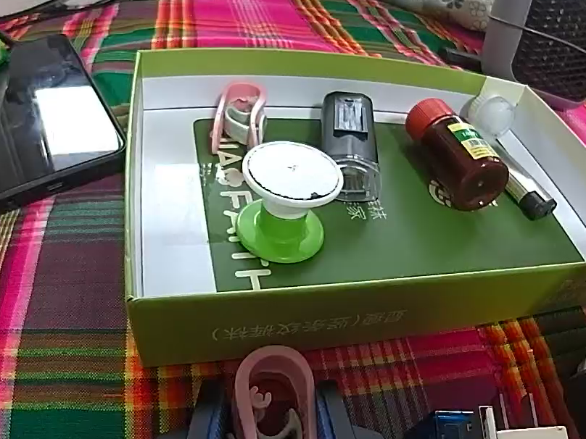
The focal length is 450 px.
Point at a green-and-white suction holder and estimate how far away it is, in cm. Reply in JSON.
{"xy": [292, 180], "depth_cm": 14.2}
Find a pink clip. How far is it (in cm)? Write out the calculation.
Position in the image: (239, 118)
Endpoints: (214, 118), (265, 118)
Size in pixels = 265 - 214 = 51 px
Real size: about 2.3 cm
Depth = focal length * real size / size in pixels = 450 * 2.3 / 51 = 20.3 cm
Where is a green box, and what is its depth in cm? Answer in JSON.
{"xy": [401, 265], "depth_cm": 17.0}
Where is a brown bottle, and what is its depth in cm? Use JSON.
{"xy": [465, 164], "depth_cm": 17.7}
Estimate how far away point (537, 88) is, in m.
0.289
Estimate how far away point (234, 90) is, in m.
0.204
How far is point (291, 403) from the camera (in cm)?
13.0
